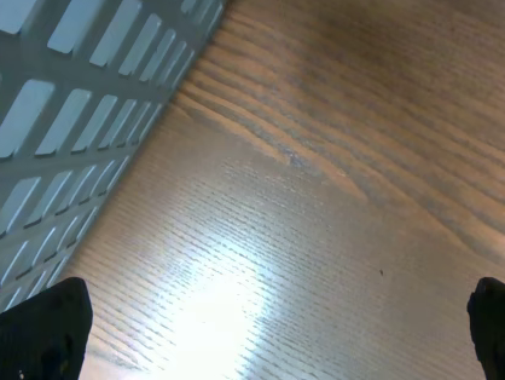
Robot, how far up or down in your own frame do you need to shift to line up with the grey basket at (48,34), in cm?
5.6 up
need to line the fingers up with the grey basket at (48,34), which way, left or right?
left
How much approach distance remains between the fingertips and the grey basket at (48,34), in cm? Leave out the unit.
4.9
